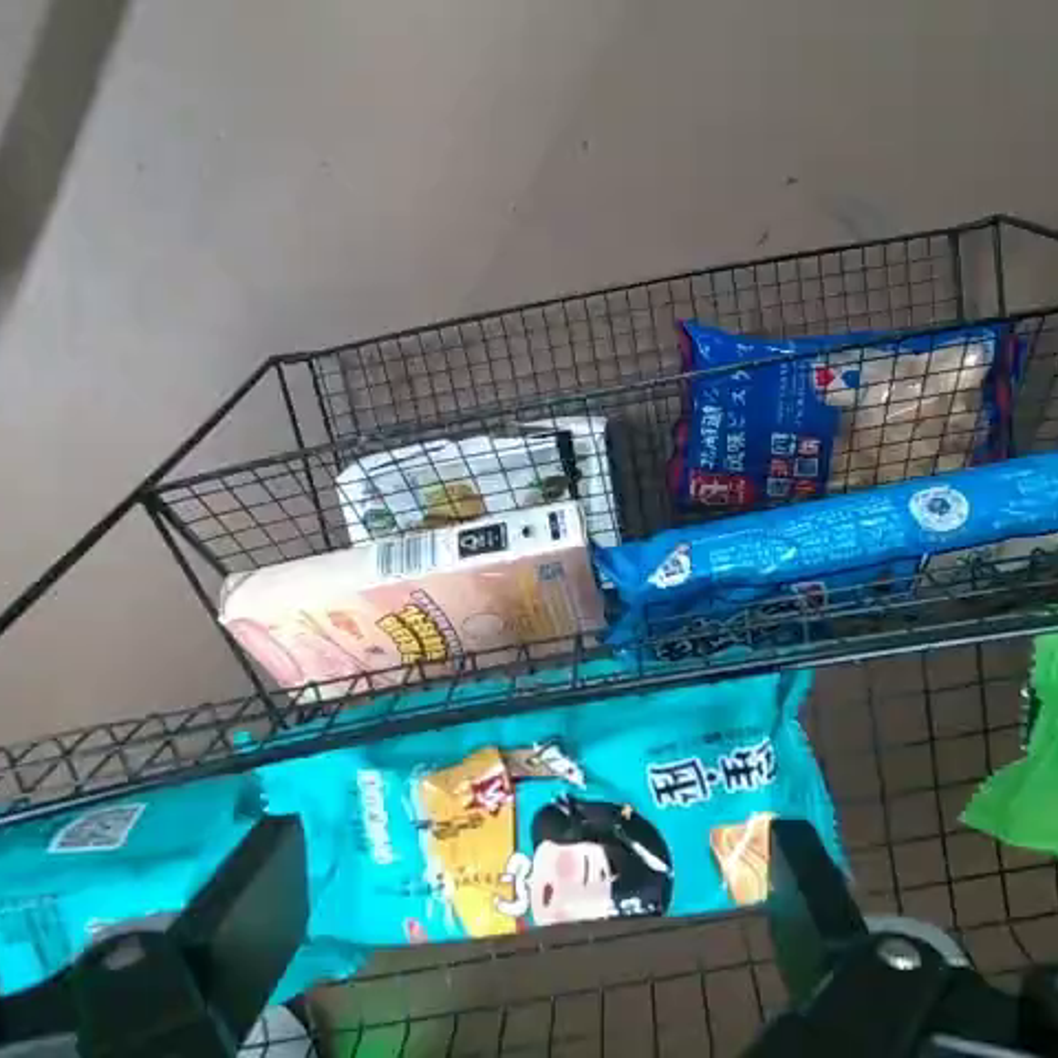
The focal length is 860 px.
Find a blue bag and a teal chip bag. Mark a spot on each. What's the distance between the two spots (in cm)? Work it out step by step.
Blue bag: at (794, 428), depth ≈ 47.2 cm
Teal chip bag: at (627, 805), depth ≈ 16.6 cm
Gap across the image ≈ 15.4 cm
Depth gap = 47.2 − 16.6 = 30.6 cm
Straight-line distance = √(gap across the image² + depth gap²) = √(15.4² + 30.6²) = 34.3 cm
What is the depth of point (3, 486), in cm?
55.9
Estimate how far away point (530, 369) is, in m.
0.53
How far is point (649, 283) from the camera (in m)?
0.51
